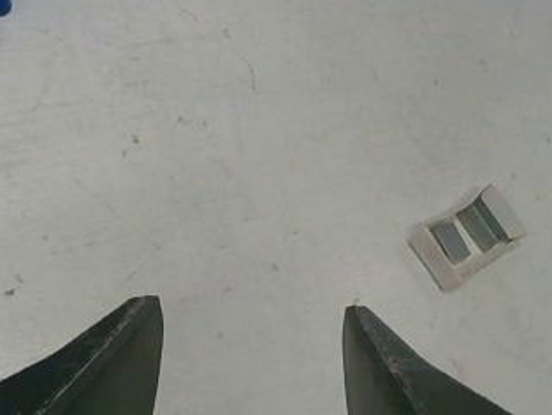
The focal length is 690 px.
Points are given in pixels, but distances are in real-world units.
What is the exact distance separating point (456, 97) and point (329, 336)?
0.157 metres

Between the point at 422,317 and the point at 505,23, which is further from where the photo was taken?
the point at 505,23

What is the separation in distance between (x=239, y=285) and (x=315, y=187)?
0.205 feet

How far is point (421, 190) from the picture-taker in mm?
341

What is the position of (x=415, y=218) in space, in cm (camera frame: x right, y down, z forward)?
(6.7, 0.6, 33.4)

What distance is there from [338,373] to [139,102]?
5.81 inches

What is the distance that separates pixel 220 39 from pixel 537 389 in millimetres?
223

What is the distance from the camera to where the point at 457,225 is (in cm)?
33.8

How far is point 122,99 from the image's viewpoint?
31.0 centimetres

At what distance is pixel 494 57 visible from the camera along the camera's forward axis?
395 millimetres

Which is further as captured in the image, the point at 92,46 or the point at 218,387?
the point at 92,46

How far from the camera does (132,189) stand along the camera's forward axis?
0.294 meters

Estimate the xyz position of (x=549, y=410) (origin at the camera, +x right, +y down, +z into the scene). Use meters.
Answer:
(0.126, 0.094, 0.315)

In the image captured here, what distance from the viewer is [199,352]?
10.83 inches

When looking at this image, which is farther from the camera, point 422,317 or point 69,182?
point 422,317

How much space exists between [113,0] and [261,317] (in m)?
0.165

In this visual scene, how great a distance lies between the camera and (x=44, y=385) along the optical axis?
0.094m

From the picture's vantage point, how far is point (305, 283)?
0.301 meters

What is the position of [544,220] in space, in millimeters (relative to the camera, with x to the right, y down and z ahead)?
(139, 7, 359)

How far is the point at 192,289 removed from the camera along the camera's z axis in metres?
0.285

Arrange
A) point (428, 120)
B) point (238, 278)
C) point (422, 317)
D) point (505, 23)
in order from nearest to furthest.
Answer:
point (238, 278), point (422, 317), point (428, 120), point (505, 23)

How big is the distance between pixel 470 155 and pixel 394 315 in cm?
10.3

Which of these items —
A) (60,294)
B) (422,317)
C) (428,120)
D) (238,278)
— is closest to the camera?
(60,294)
